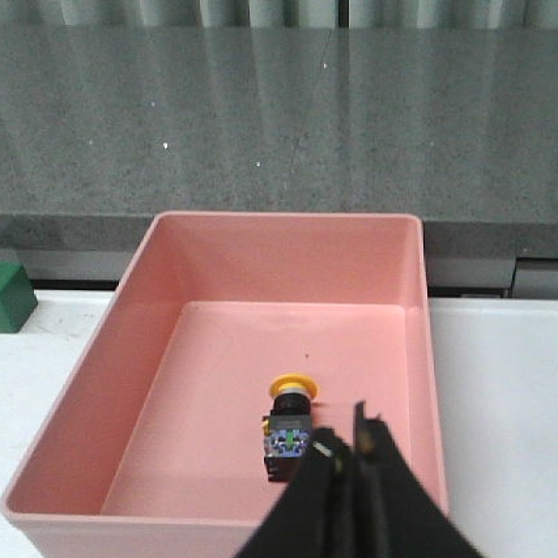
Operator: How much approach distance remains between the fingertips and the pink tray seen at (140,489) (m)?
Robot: 0.289m
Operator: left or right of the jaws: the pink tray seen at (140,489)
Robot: left
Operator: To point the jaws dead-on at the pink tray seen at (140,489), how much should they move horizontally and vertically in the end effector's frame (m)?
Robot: left by 0.148m, then down by 0.221m
